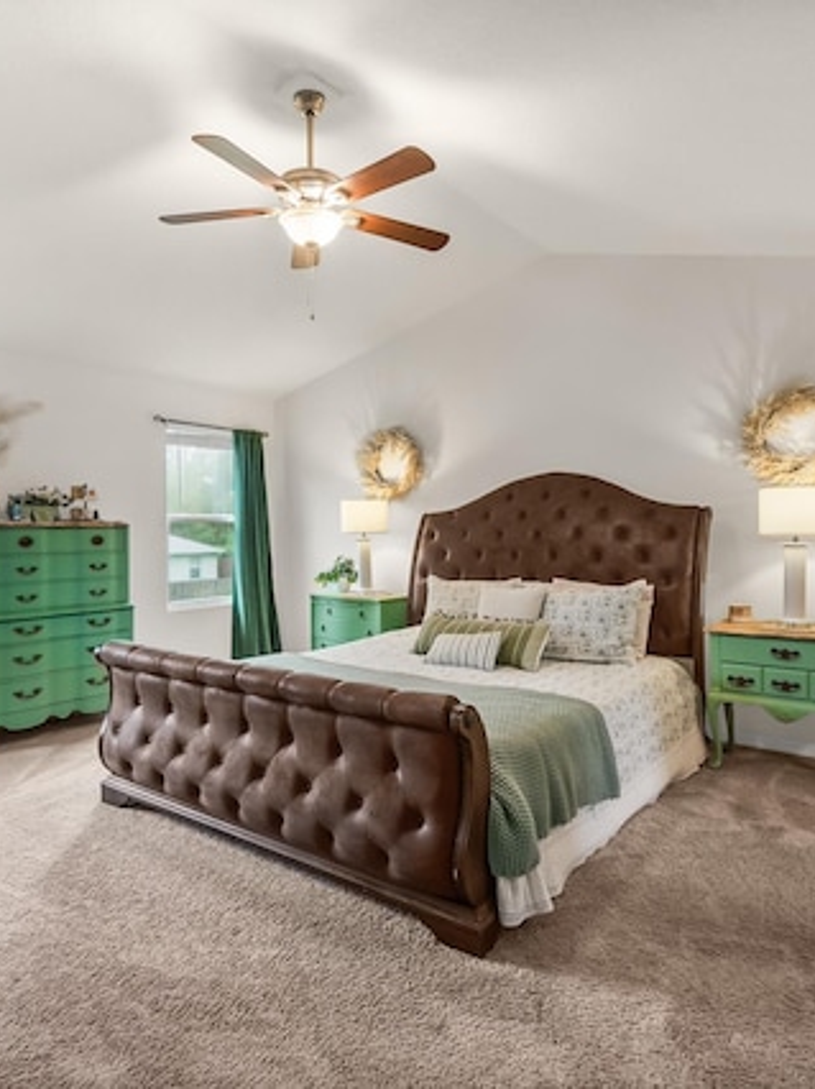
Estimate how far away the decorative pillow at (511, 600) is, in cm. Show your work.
Edges: (478, 598), (544, 602)
Actual size ≈ 34.8 cm
Apparent size = sqrt((544 - 478)^2 + (602 - 598)^2) = 66 px
Focal length ≈ 800 px
Distance = focal length * actual size / apparent size = 800 * 34.8 / 66 = 421.8 cm
